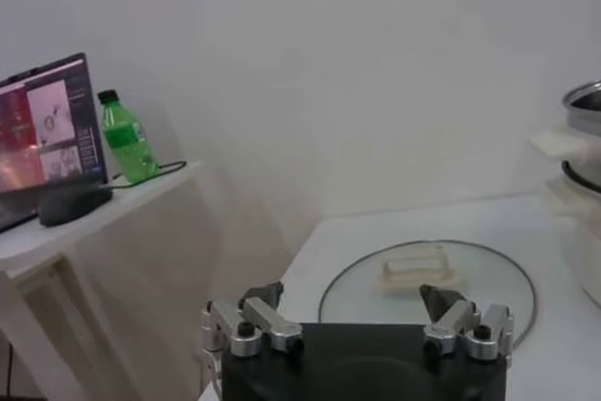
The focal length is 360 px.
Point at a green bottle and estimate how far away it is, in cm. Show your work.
Location: (122, 126)
Opposite edges: (105, 90), (144, 179)
Span in the image = √((144 − 105)² + (179 − 90)²) = 97 px
True span ≈ 16.5 cm
Distance = focal length × true span / span in the image = 360 × 16.5 / 97 = 61.2 cm
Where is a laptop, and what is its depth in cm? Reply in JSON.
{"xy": [47, 156], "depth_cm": 75.2}
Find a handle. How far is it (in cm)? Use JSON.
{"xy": [562, 142], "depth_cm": 33.9}
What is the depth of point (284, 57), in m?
0.710
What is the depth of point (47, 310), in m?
1.176
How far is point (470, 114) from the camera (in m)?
0.659
